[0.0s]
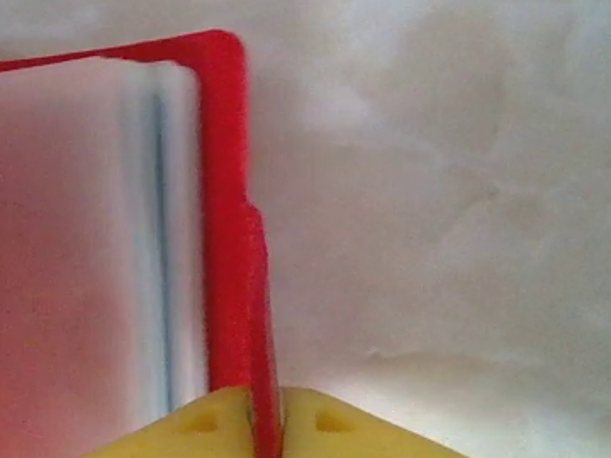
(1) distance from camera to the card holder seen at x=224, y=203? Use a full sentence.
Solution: The range from the camera to the card holder seen at x=224, y=203 is 130mm.
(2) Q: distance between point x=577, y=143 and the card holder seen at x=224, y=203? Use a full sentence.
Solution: The card holder seen at x=224, y=203 lies at a distance from point x=577, y=143 of about 64mm.
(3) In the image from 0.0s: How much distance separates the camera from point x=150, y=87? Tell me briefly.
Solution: Point x=150, y=87 appears at a camera distance of 125mm.
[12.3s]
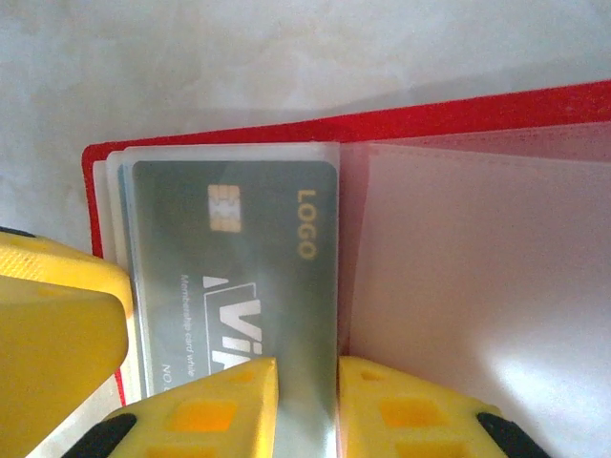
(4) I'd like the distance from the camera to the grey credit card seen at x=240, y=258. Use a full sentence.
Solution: Relative to the camera, the grey credit card seen at x=240, y=258 sits at a depth of 88mm.
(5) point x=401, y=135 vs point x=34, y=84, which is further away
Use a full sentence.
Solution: Of point x=401, y=135 and point x=34, y=84, the camera is farther from point x=34, y=84.
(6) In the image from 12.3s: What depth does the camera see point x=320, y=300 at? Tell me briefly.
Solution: The distance between the lens and point x=320, y=300 is 85mm.
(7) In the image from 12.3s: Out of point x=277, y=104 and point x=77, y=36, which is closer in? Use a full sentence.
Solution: The nearer to the camera, of point x=277, y=104 and point x=77, y=36, is point x=277, y=104.
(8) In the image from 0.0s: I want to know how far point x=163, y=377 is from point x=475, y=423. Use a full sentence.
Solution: A straight line from point x=163, y=377 to point x=475, y=423 would be 59mm long.
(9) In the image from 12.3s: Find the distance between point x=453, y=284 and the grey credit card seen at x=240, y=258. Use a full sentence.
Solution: Point x=453, y=284 and the grey credit card seen at x=240, y=258 are 48mm apart.
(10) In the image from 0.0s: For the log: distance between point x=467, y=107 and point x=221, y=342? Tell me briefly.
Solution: The distance from point x=467, y=107 to point x=221, y=342 is 64mm.
